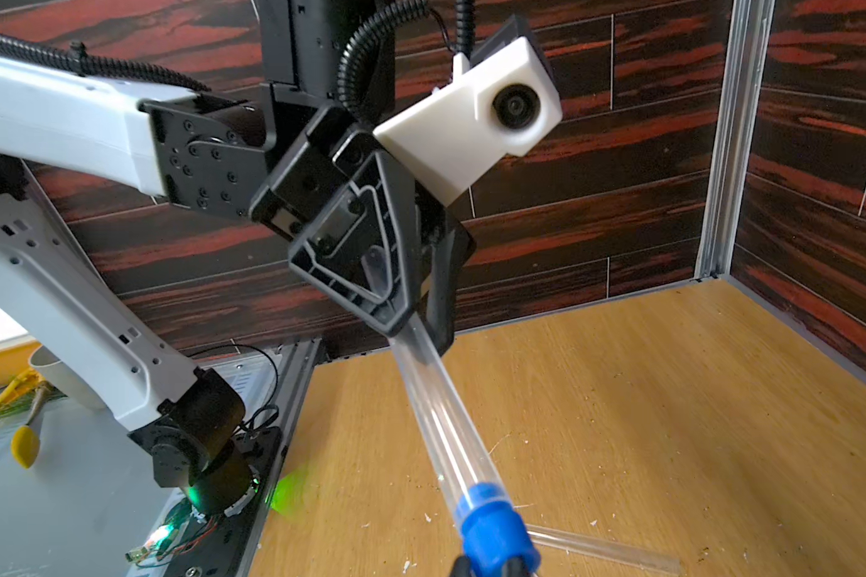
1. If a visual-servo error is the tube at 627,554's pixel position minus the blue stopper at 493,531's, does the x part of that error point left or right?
right
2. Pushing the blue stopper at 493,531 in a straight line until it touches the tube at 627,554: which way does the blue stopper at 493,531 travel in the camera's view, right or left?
right
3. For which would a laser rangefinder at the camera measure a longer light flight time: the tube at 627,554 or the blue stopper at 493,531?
the tube
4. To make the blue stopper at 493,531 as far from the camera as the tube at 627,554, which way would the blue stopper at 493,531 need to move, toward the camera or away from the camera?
away from the camera
